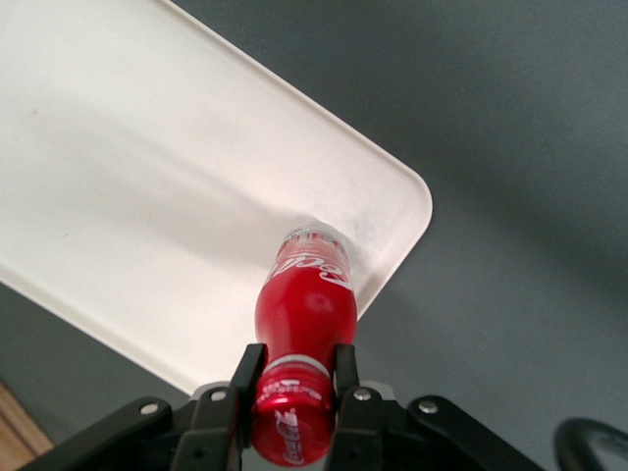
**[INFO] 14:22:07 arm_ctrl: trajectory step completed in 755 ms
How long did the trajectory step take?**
The trajectory step took 755 ms.

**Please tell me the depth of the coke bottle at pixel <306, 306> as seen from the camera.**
The coke bottle at pixel <306, 306> is at a depth of 160 millimeters.

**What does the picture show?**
A black gripper holds a red Coke bottle over the corner of a white tray on a dark grey surface.

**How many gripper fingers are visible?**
Two

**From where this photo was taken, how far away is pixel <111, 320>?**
The photo places pixel <111, 320> at a depth of 329 millimeters.

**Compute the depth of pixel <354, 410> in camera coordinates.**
Along the camera's viewing axis, pixel <354, 410> is 100 millimeters out.

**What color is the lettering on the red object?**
White

